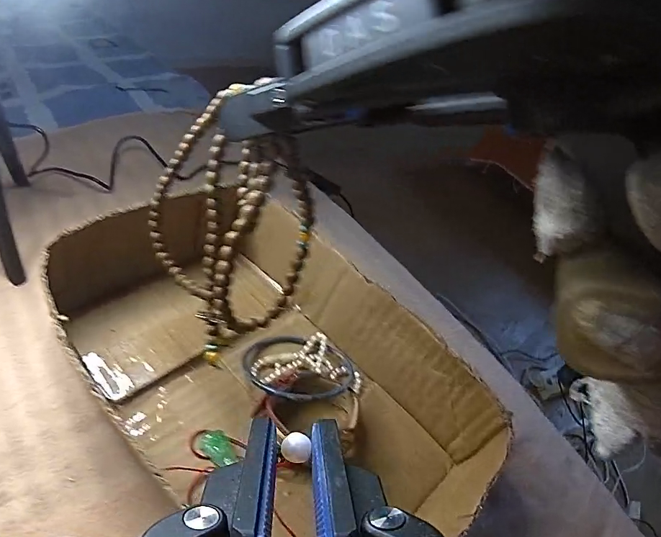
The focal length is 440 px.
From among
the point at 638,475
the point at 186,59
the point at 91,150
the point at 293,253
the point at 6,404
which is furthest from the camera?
the point at 186,59

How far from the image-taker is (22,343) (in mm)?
234

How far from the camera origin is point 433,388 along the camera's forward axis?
27.4 cm

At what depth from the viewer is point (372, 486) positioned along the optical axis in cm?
8.9

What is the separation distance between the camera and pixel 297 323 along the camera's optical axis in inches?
12.52

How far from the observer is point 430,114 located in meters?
0.162

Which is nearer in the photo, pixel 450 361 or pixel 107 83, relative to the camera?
pixel 450 361

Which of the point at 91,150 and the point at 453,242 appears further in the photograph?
the point at 453,242

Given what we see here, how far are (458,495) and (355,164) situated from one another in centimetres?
122.2

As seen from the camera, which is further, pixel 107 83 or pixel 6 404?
pixel 107 83

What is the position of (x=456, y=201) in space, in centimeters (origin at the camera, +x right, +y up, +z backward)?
(41.3, 22.5, -140.3)

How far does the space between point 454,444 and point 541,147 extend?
138.9 centimetres

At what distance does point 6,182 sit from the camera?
34.3cm

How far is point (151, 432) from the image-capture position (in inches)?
8.69

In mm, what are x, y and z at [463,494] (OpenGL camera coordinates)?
(76, -122, -214)

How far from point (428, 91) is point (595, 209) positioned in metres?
0.045

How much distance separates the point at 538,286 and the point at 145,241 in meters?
1.162

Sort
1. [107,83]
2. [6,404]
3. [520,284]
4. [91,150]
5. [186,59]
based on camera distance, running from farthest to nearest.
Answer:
[186,59] > [520,284] > [107,83] > [91,150] > [6,404]

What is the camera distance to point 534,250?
1345mm

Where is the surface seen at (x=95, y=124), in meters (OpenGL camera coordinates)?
(-0.273, 0.179, -0.456)

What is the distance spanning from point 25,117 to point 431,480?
60.4cm

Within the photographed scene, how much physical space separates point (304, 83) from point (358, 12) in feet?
0.079

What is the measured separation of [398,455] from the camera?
0.260m
